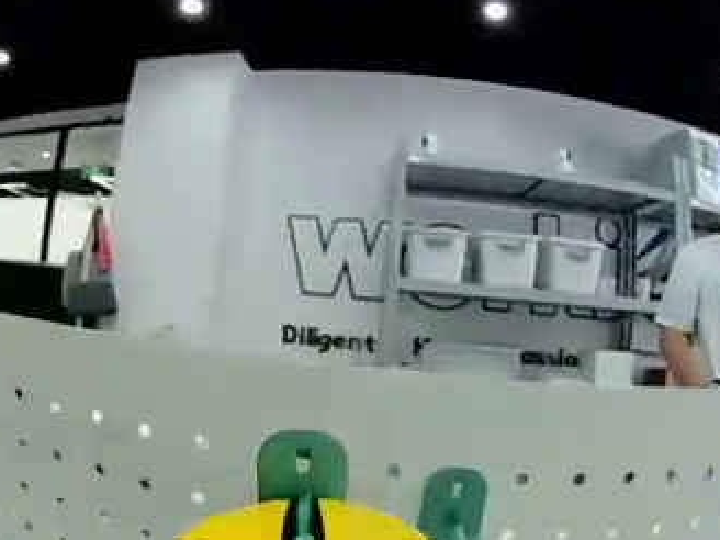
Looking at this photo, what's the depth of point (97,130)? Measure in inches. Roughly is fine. 128 inches.
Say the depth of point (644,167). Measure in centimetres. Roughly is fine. 259 centimetres.
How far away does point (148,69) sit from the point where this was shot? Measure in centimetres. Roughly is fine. 253 centimetres.
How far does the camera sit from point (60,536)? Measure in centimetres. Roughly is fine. 17 centimetres.
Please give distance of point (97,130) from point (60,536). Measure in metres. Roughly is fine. 3.90 metres.
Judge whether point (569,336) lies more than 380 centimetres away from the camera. No.
